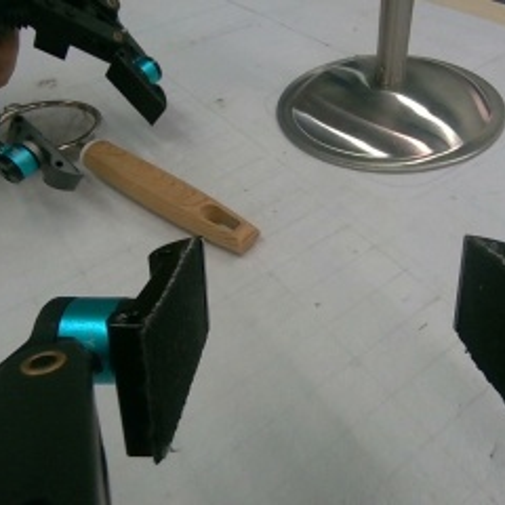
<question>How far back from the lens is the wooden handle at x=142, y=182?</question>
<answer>23.9cm.</answer>
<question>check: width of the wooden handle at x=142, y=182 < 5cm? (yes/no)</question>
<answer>Yes.</answer>
